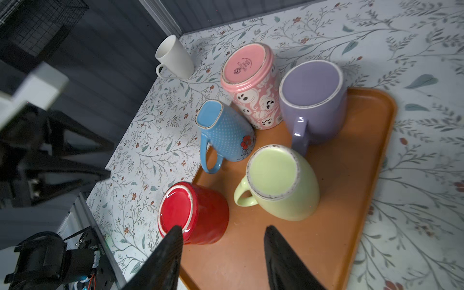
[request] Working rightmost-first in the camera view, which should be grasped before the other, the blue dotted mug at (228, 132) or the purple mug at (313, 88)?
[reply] The purple mug.
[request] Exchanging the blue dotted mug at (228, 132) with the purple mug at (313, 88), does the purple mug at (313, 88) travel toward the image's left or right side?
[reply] Left.
